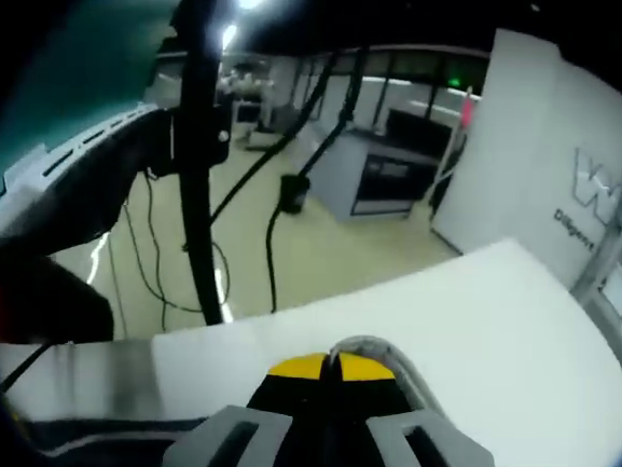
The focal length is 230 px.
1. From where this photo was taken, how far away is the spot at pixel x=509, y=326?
Around 194 mm.
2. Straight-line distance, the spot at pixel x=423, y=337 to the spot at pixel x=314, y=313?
Around 102 mm.
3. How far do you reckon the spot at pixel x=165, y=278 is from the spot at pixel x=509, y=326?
Around 1549 mm.
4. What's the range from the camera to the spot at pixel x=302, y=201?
Around 2202 mm.
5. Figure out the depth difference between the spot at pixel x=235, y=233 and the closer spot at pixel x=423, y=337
Around 1631 mm.
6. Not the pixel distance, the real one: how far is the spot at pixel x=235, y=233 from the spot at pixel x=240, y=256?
Around 296 mm.
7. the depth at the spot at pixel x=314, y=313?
Around 181 mm.
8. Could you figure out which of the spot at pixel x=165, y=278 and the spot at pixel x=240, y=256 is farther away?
The spot at pixel x=240, y=256.
